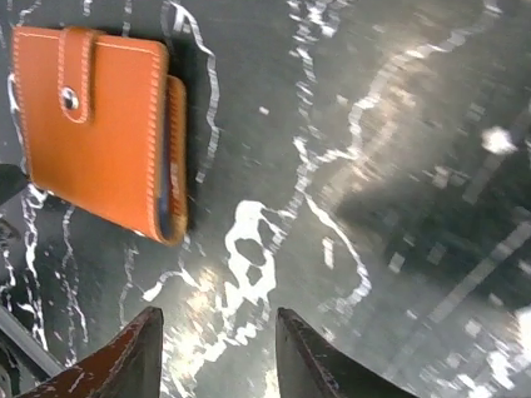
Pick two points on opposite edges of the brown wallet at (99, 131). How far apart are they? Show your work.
True span ≈ 7.9 cm
Edges: (98, 31), (101, 216)
Span in the image = √((101 - 98)² + (216 - 31)²) = 185 px
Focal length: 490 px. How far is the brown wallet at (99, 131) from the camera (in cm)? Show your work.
Depth = focal length × true span / span in the image = 490 × 7.9 / 185 = 20.9 cm
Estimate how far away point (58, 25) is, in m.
0.226
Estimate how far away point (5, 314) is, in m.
0.390
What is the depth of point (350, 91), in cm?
14.9
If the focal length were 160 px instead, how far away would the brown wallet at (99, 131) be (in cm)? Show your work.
Depth = focal length × true span / span in the image = 160 × 7.9 / 185 = 6.8 cm
